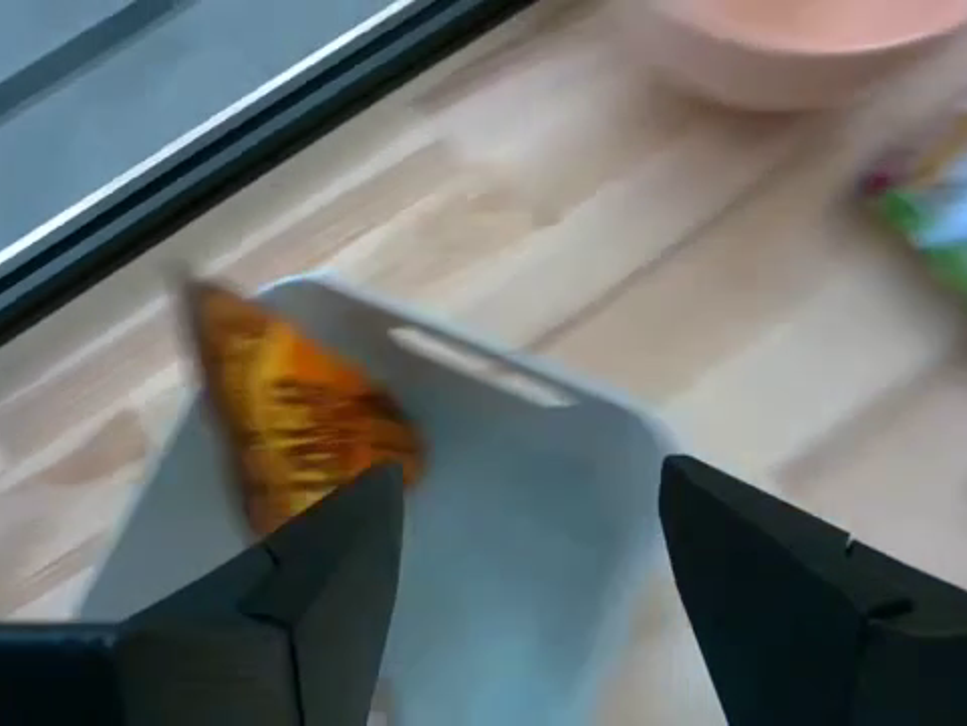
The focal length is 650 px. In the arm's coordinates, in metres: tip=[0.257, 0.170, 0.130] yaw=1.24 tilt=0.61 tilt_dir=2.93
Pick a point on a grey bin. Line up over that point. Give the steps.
Grey bin: pixel (516, 527)
Where the gripper would land: (531, 515)
Offset right in the image ≈ -0.005 m
Offset up in the image ≈ -0.004 m
Image right, in the arm's axes = (cos(yaw), sin(yaw)) = (cos(1.24), sin(1.24)) = (0.325, 0.946)
Image up, in the arm's axes = (-sin(yaw), cos(yaw)) = (-0.946, 0.325)
Move = offset right · image right + offset up · image up = -0.005 · (0.325, 0.946) + (-0.004) · (-0.946, 0.325) = (0.002, -0.006) m
Target = tip + move = (0.257, 0.170) + (0.002, -0.006) = (0.259, 0.164) m
Distance to move = √(0.002² + (-0.006)²) = 0.006 m
Lined up before the move (within 0.02 m)? 0.006 < 0.02, so yes
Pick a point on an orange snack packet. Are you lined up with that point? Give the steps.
Orange snack packet: pixel (303, 410)
Where the gripper would land: (531, 515)
Offset right in the image ≈ -0.063 m
Offset up in the image ≈ 0.026 m
Image right, in the arm's axes = (cos(yaw), sin(yaw)) = (cos(1.24), sin(1.24)) = (0.325, 0.946)
Image up, in the arm's axes = (-sin(yaw), cos(yaw)) = (-0.946, 0.325)
Move = offset right · image right + offset up · image up = -0.063 · (0.325, 0.946) + 0.026 · (-0.946, 0.325) = (-0.045, -0.051) m
Target = tip + move = (0.257, 0.170) + (-0.045, -0.051) = (0.212, 0.119) m
Distance to move = √((-0.045)² + (-0.051)²) = 0.068 m
Lined up (within 0.02 m)? 0.068 ≥ 0.02, so no
